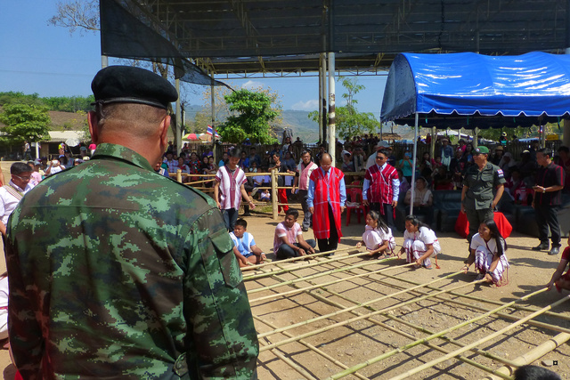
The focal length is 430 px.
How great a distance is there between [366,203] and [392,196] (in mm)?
506

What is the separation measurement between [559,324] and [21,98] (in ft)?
202

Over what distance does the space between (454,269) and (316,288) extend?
206 cm

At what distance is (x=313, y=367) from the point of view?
10.5ft

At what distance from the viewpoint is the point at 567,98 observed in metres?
7.01

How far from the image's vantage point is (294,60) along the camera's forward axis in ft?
52.9

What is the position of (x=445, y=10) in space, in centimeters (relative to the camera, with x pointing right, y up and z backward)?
(393, 440, -1060)

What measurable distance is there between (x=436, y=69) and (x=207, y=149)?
1154 centimetres

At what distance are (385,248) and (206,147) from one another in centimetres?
1348

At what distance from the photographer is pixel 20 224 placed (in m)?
1.12

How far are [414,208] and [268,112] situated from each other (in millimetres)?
11081

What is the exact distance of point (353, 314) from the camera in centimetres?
414

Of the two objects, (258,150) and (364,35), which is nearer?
(364,35)

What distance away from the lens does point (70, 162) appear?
1449 cm

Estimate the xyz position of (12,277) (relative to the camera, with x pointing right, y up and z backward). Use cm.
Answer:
(-74, -24, -117)

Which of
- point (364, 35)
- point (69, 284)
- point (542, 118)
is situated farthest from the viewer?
point (364, 35)

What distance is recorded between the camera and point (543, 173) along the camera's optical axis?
20.6 feet

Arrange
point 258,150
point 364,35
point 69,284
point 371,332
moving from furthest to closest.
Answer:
point 258,150, point 364,35, point 371,332, point 69,284

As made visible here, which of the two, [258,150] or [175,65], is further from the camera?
[258,150]

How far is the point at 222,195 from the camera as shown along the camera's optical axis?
6020 millimetres

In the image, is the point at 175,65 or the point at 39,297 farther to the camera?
the point at 175,65

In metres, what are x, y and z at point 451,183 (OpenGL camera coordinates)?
(3.64, 0.14, -9.50)

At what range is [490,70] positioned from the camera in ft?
24.0
